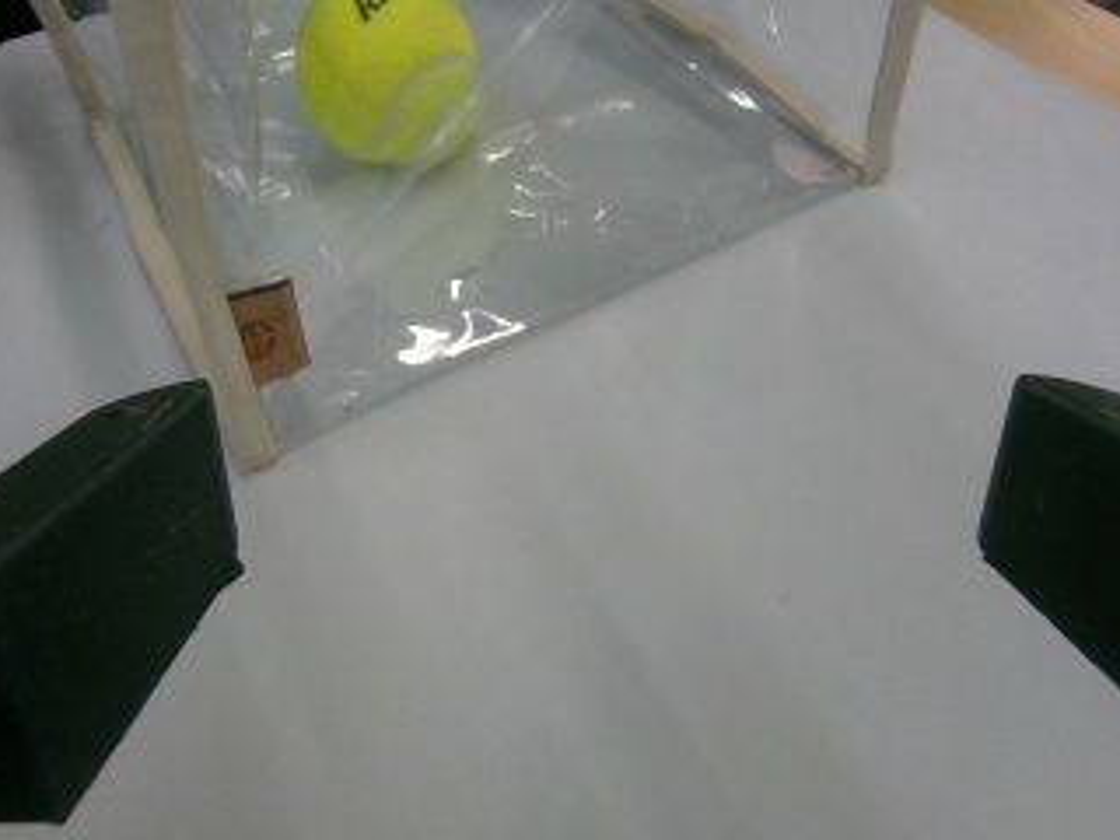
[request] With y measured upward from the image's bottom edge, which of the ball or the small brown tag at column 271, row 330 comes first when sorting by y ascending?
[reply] The small brown tag.
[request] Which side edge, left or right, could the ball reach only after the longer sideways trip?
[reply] Right.
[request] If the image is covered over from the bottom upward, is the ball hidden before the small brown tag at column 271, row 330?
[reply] No.
